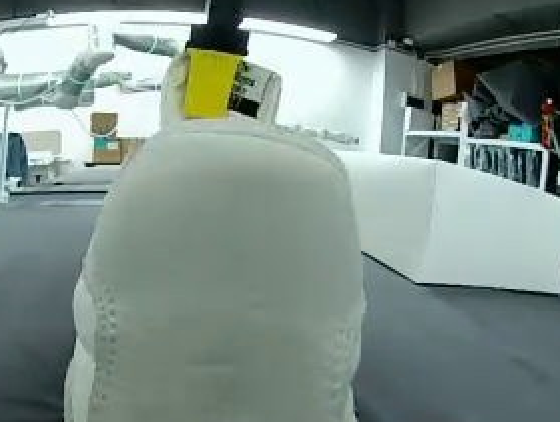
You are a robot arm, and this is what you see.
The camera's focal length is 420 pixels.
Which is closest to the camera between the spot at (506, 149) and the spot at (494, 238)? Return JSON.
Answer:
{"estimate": "spot at (494, 238)"}
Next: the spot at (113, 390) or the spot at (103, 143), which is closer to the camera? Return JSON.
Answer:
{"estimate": "spot at (113, 390)"}
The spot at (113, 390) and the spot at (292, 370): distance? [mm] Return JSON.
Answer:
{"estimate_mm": 34}
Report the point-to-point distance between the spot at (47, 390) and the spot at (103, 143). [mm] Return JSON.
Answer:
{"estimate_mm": 4465}
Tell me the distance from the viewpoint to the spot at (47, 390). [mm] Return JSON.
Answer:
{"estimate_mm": 164}
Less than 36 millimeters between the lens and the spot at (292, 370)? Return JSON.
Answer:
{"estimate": false}
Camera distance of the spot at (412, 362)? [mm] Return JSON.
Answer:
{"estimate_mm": 257}
